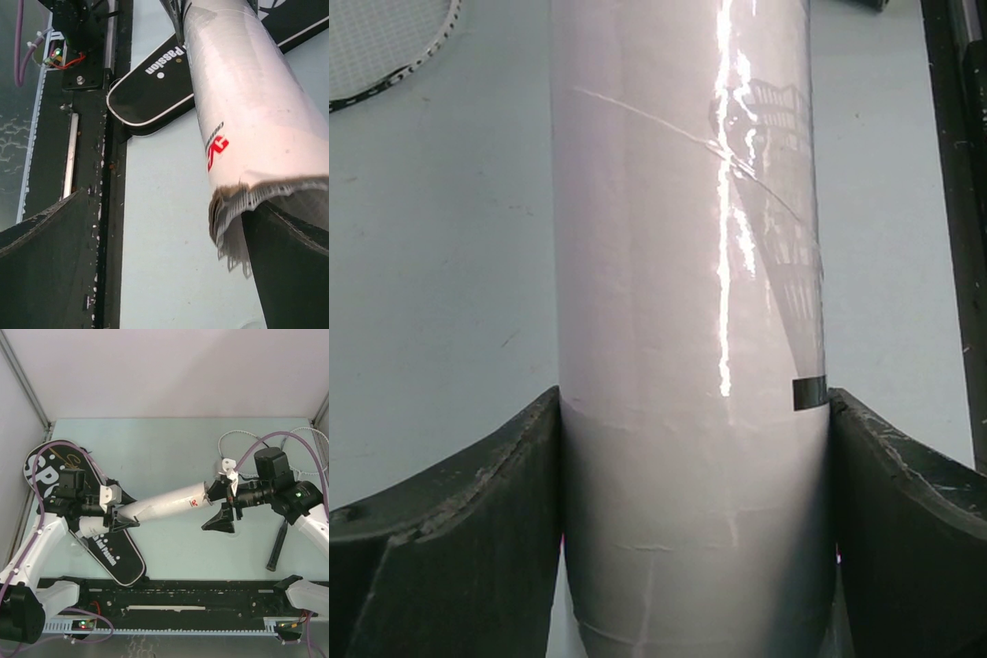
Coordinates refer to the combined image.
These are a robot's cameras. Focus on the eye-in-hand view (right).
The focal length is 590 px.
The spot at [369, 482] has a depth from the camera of 0.355 m.
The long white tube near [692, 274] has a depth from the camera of 0.108 m.
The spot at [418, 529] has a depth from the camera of 0.069 m.
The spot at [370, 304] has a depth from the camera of 0.410 m.
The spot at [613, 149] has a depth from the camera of 0.113 m.
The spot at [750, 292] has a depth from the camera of 0.110 m.
